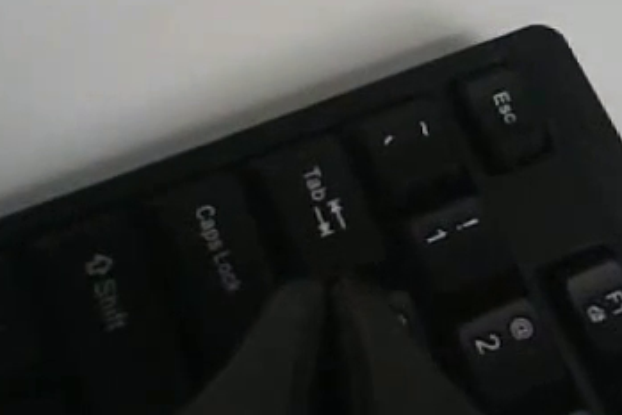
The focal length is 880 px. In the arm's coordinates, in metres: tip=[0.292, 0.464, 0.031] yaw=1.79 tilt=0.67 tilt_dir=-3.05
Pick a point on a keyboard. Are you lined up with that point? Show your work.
Keyboard: pixel (15, 353)
Spot straight below the gripper: (298, 396)
Gap right in the picture ≈ -0.046 m
Gap up in the picture ≈ 0.005 m
Picture right, in the arm's axes = (cos(yaw), sin(yaw)) = (cos(1.79), sin(1.79)) = (-0.217, 0.976)
Picture up, in the arm's axes = (-sin(yaw), cos(yaw)) = (-0.976, -0.217)
Move = gap right × picture right + gap up × picture up = -0.046 × (-0.217, 0.976) + 0.005 × (-0.976, -0.217) = (0.005, -0.046) m
Target = tip + move = (0.292, 0.464) + (0.005, -0.046) = (0.297, 0.418) m
Distance to move = √(0.005² + (-0.046)²) = 0.046 m
Lined up (within 0.02 m)? 0.046 ≥ 0.02, so no
